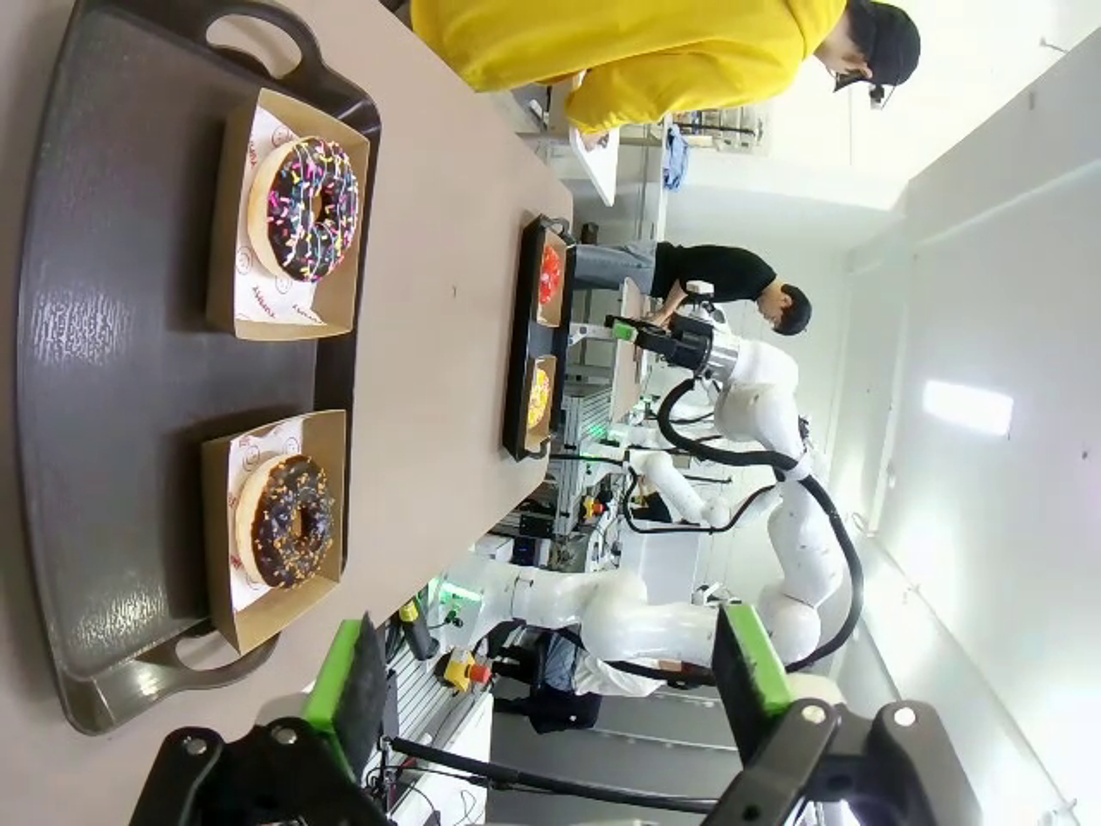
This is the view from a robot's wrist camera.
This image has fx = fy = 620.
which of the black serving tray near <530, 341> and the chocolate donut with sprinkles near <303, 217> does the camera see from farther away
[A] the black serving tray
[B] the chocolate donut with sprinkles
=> A
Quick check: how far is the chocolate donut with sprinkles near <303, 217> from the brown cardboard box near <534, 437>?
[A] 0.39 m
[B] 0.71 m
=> B
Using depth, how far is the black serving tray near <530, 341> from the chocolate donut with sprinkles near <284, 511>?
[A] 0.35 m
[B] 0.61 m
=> B
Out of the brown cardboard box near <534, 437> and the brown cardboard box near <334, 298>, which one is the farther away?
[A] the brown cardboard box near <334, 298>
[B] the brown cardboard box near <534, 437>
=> B
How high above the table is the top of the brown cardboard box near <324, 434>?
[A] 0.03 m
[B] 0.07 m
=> A
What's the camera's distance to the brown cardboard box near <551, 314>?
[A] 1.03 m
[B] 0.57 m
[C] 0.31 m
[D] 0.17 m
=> A
